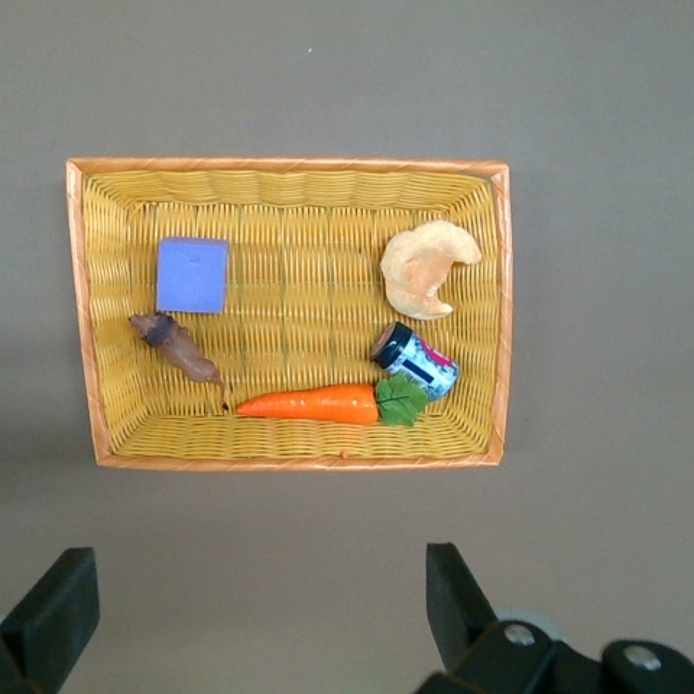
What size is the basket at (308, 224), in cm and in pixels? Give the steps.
Physical span ≈ 39.2 cm
Opposite edges: (78, 314), (511, 314)
Span in pixels = 511 − 78 = 433 px
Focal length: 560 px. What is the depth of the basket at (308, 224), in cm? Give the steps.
Depth = focal length × physical span / span in pixels = 560 × 39.2 / 433 = 50.7 cm
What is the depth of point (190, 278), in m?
0.500
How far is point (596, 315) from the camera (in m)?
0.574
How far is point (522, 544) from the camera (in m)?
0.613
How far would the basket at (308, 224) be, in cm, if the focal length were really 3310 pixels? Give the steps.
Depth = focal length × physical span / span in pixels = 3310 × 39.2 / 433 = 299.7 cm
